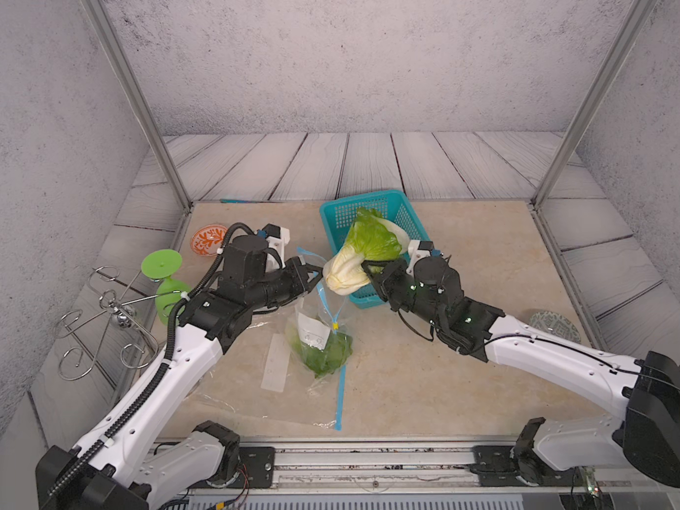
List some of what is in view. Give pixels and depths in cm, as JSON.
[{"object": "metal wire cup rack", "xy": [117, 304], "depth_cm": 64.6}]
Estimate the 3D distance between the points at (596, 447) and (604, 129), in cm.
78.6
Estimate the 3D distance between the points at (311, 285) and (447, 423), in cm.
44.2
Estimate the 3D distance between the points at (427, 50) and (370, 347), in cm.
74.0
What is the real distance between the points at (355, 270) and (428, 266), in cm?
17.7
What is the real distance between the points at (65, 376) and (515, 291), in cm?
102.1
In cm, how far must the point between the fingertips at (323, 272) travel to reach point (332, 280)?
4.0
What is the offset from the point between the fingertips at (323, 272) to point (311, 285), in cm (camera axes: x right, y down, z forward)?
-1.9, 1.7, -5.5
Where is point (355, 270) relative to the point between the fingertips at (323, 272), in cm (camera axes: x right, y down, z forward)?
6.4, -0.4, -1.0
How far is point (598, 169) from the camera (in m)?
0.990
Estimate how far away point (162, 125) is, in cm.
105.4
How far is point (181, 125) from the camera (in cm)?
105.5
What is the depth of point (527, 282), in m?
1.055
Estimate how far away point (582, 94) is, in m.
0.988
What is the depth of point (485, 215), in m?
1.221
